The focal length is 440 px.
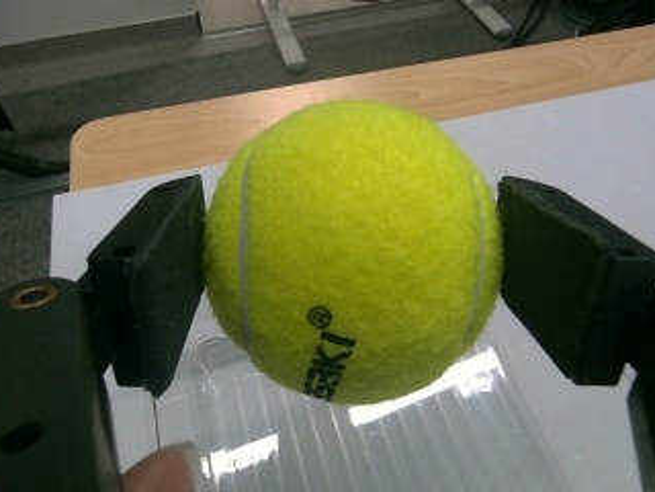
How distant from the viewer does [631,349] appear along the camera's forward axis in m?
0.079

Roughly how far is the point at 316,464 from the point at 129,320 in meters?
0.144

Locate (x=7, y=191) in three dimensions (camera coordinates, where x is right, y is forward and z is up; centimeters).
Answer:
(-82.0, 110.9, 13.9)

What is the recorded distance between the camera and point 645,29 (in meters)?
0.466

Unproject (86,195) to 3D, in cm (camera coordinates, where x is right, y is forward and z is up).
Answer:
(-15.6, 28.4, 3.3)

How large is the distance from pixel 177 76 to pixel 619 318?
1.563 meters

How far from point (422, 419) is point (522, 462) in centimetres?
4.7

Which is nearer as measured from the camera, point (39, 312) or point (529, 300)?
point (39, 312)

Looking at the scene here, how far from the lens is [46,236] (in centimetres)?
104.0

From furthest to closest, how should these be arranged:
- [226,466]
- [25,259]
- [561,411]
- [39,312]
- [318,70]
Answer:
[318,70] → [25,259] → [561,411] → [226,466] → [39,312]

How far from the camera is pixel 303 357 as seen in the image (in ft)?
0.302

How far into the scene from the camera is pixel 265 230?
8.7cm

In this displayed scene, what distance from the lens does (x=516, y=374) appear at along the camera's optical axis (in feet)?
0.727

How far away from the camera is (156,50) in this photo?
1.507 metres

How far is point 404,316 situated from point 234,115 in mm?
320

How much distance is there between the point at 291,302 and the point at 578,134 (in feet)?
1.080

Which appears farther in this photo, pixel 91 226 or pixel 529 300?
pixel 91 226

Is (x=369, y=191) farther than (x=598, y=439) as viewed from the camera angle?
No

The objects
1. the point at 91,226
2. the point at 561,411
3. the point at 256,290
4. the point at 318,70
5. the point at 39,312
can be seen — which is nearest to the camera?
the point at 39,312

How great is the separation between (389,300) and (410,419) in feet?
0.466

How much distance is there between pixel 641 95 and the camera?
36.5cm

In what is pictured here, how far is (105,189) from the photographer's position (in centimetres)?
28.8

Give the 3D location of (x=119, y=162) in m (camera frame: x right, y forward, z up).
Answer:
(-0.158, 0.333, 0.063)
